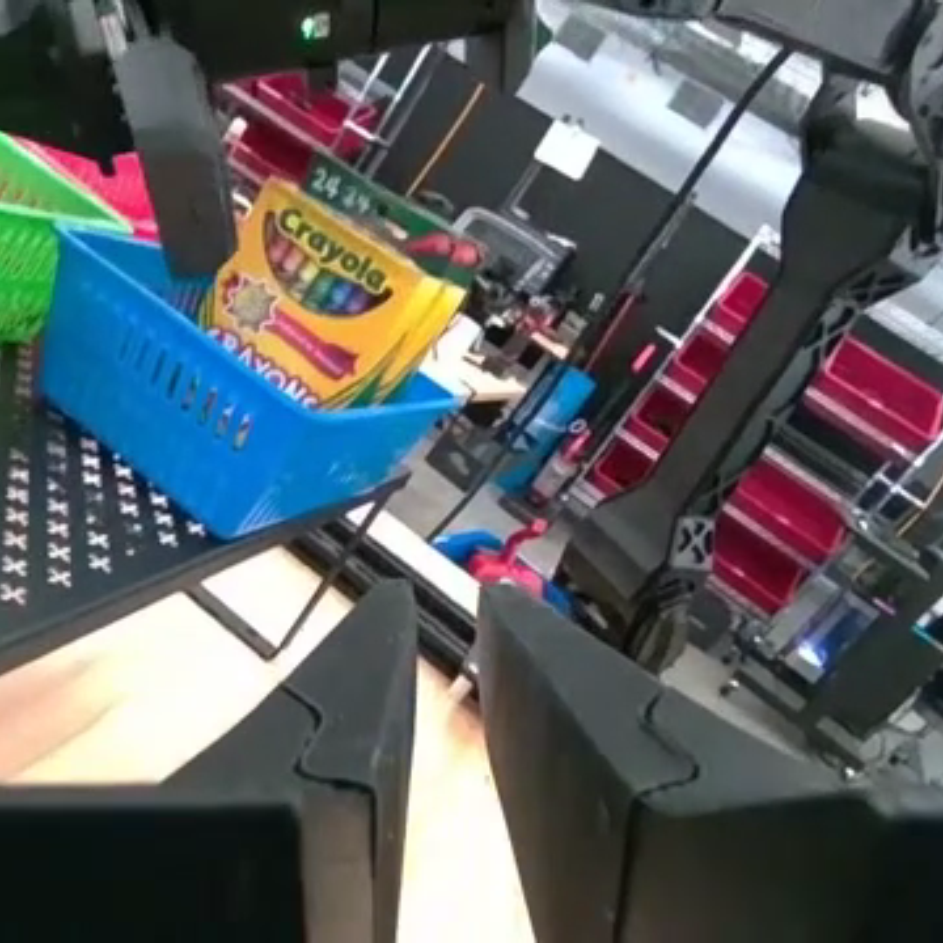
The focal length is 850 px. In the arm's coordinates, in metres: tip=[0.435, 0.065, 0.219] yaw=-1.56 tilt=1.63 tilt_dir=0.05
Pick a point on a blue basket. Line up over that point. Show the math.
Blue basket: at (221, 394)
Where the gripper would land: below the picture
Error right in the picture ≈ -0.049 m
Error up in the picture ≈ 0.148 m
Picture right, in the arm's axes = (cos(yaw), sin(yaw)) = (cos(-1.56), sin(-1.56)) = (0.011, -1.000)
Picture up, in the arm's axes = (-sin(yaw), cos(yaw)) = (1.000, 0.011)
Move = error right × picture right + error up × picture up = -0.049 × (0.011, -1.000) + 0.148 × (1.000, 0.011) = (0.147, 0.051) m
New position = tip + move = (0.435, 0.065) + (0.147, 0.051) = (0.582, 0.116) m
Length of the move = √(0.147² + 0.051²) = 0.156 m
Lined up to begin with (within 0.02 m)? 0.156 ≥ 0.02, so no
